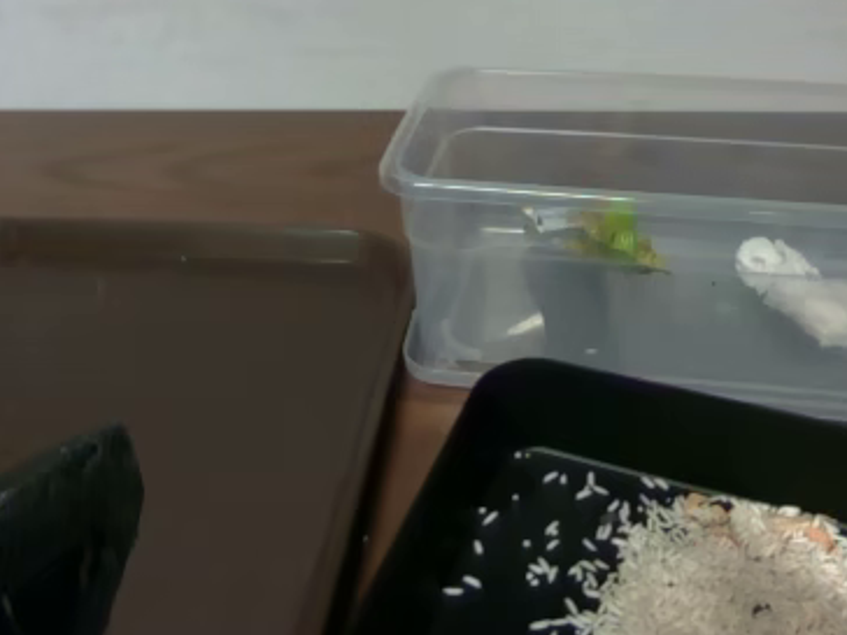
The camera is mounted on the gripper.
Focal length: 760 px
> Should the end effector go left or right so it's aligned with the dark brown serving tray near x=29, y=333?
left
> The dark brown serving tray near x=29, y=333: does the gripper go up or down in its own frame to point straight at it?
down
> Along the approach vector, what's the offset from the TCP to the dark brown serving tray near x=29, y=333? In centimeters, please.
24 centimeters
